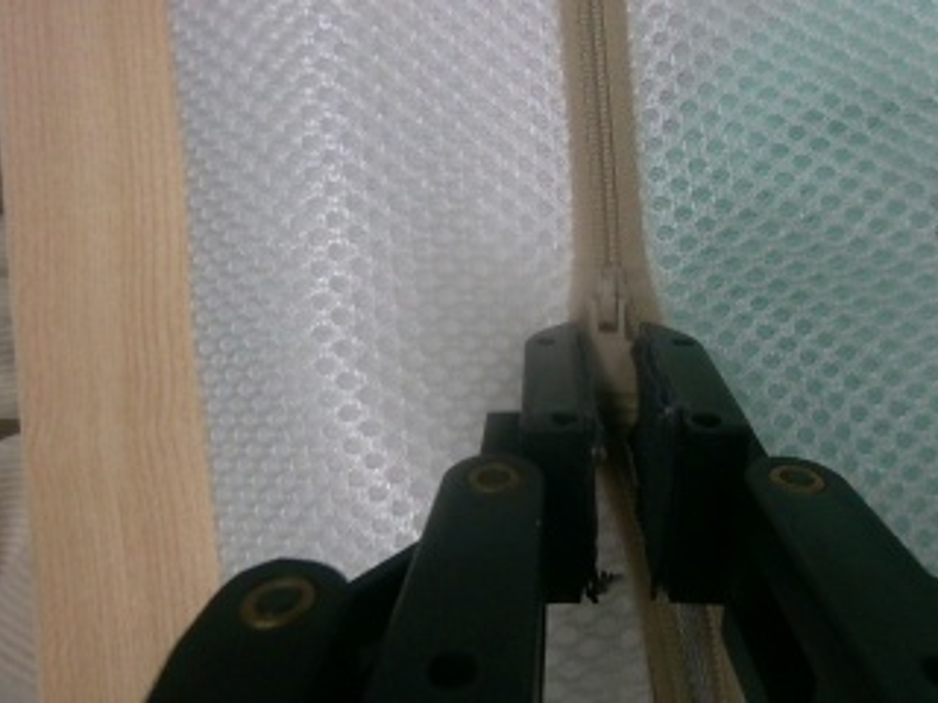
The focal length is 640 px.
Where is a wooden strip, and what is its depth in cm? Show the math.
Location: (86, 294)
Opposite edges: (18, 355), (191, 342)
Apparent size = √((191 - 18)² + (355 - 342)²) = 173 px
Physical size ≈ 3.9 cm
Depth = focal length · physical size / apparent size = 640 · 3.9 / 173 = 14.4 cm
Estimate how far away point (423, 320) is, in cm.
12.8
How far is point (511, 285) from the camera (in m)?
0.127
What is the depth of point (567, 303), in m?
0.110
